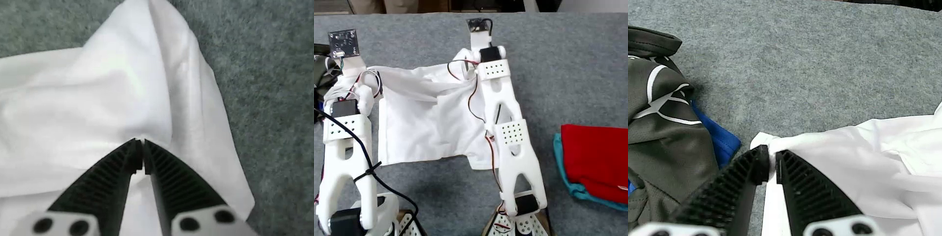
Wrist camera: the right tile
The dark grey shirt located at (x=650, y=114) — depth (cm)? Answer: about 20.7 centimeters
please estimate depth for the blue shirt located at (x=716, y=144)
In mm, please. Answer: about 253 millimeters
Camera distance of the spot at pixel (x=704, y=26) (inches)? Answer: about 13.2 inches
